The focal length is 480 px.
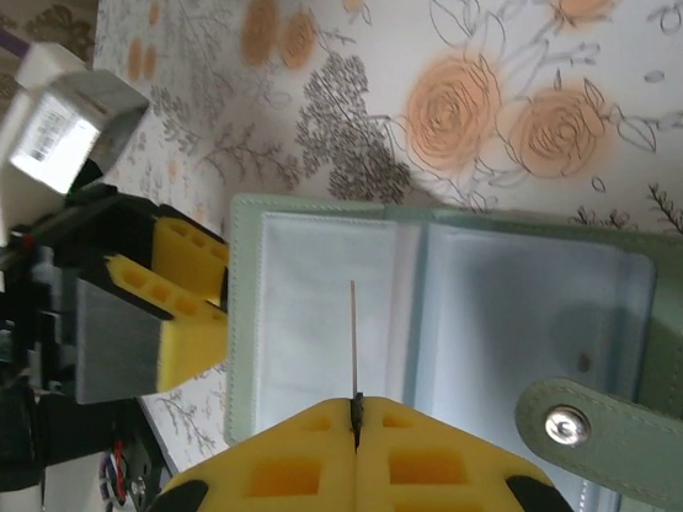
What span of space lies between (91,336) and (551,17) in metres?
0.195

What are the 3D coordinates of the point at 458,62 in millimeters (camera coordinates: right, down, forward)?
(41, -68, 164)

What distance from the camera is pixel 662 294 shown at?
120mm

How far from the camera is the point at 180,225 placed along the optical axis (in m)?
0.246

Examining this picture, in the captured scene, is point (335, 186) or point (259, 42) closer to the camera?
point (335, 186)

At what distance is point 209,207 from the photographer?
1.039 feet

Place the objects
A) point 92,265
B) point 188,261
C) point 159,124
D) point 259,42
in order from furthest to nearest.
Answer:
point 159,124 → point 259,42 → point 188,261 → point 92,265

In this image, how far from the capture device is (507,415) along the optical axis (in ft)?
0.509

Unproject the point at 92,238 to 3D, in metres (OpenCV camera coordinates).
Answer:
(-0.112, -0.008, 0.217)

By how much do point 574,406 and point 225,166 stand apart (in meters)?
0.243

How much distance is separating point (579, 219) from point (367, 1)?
128 mm

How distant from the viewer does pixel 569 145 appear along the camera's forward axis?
137 mm

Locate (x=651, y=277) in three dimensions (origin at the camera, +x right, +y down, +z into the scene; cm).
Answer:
(8.0, 0.6, 12.2)

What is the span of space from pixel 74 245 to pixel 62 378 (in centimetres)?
5.6

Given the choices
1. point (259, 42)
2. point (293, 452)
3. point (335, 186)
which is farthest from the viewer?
point (259, 42)

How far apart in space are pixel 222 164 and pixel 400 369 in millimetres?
186

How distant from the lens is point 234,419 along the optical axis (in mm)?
198

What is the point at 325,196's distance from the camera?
0.733 feet

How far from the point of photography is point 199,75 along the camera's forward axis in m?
0.322

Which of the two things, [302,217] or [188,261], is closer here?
[302,217]

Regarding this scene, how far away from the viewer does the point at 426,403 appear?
18.0 cm

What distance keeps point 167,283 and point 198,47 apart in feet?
0.639

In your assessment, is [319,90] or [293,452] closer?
[293,452]
